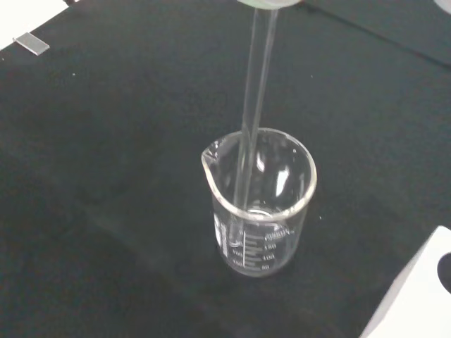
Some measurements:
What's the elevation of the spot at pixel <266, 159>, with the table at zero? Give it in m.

0.074 meters

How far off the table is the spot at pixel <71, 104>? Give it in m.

0.000 meters

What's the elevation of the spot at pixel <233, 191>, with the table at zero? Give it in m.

0.046 meters

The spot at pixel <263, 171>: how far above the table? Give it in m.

0.061 meters

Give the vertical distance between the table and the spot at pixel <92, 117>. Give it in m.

0.000 meters

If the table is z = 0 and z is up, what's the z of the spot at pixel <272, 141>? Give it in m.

0.090 meters

